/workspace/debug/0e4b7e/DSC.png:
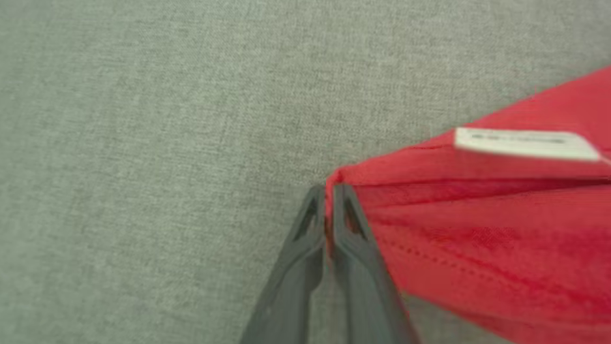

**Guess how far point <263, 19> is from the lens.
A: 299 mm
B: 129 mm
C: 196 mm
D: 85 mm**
B

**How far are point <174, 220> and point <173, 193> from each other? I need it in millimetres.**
9 mm.

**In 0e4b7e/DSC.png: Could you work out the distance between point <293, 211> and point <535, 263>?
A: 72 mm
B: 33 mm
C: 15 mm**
A

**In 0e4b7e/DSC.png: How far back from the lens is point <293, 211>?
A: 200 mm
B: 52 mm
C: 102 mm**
C

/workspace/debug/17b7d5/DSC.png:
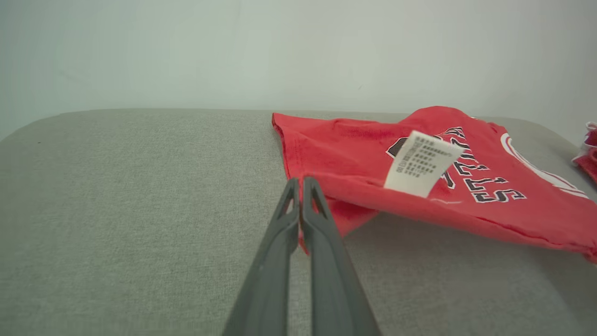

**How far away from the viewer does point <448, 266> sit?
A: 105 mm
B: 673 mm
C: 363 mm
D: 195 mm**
D

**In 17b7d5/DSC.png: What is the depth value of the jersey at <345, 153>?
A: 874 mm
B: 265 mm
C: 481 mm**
B

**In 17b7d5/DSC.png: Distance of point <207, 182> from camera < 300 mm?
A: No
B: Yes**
B

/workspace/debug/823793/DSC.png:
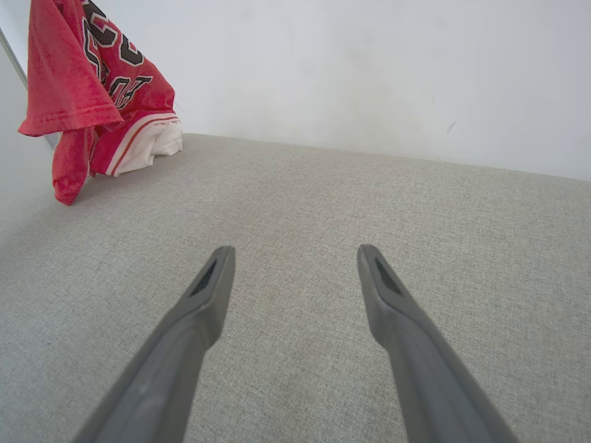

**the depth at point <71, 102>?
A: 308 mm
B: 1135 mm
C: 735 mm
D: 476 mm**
A

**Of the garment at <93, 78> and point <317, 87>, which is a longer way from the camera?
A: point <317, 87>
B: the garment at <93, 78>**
A

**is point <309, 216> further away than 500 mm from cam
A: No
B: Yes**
A

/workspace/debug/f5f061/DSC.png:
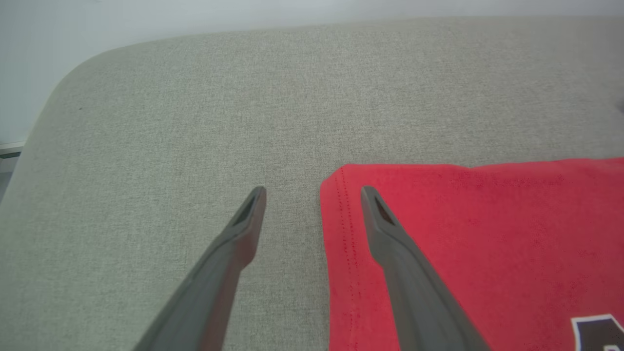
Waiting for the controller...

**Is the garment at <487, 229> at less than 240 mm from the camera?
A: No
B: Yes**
B

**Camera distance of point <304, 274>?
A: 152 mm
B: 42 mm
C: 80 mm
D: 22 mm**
A

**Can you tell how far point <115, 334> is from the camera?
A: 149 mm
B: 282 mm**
A

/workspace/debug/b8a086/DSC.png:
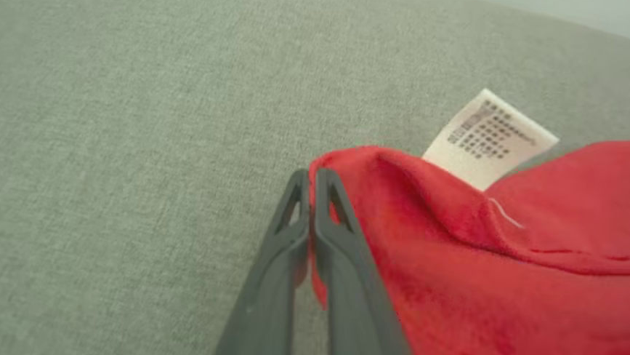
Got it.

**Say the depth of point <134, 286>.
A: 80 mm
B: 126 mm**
B

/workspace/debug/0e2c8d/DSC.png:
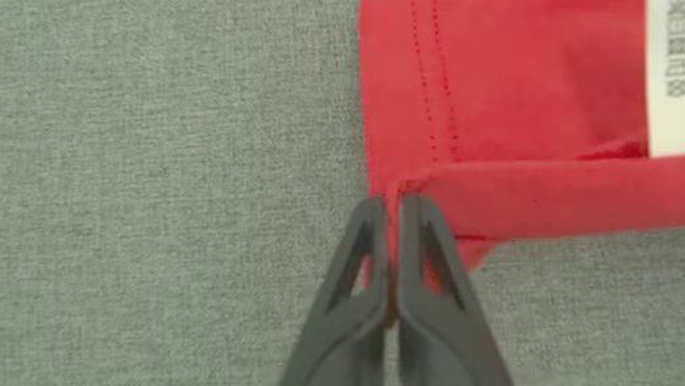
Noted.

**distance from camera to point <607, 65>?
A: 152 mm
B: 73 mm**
A

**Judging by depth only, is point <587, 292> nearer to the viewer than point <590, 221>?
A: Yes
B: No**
B

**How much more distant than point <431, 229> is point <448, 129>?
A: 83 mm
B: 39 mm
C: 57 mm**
C

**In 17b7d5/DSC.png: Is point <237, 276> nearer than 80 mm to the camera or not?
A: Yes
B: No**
B

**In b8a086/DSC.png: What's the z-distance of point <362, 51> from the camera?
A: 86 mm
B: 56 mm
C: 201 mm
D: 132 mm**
C

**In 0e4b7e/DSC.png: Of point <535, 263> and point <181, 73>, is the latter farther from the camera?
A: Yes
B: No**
A

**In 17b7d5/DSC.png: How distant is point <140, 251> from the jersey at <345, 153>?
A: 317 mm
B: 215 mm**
B

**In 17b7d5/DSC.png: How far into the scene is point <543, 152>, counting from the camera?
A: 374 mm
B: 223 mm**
A

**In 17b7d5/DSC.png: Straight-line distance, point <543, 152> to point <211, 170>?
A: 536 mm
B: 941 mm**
A

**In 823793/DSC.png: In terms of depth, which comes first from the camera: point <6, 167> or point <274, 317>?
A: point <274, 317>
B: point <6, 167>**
A

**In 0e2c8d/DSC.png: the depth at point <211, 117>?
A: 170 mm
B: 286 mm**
A

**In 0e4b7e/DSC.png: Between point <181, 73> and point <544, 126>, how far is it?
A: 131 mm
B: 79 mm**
A

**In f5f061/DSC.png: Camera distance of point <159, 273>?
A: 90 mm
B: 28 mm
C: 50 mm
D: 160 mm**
D

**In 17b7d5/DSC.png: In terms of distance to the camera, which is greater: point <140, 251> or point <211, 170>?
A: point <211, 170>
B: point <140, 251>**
A

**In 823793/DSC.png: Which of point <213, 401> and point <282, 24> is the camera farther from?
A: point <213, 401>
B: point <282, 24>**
B

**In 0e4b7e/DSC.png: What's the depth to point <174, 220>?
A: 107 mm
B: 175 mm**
A

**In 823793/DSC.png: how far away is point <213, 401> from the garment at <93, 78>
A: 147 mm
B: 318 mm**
B

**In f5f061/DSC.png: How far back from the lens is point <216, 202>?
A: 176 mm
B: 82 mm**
A

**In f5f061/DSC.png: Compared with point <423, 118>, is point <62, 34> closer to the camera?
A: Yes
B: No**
B

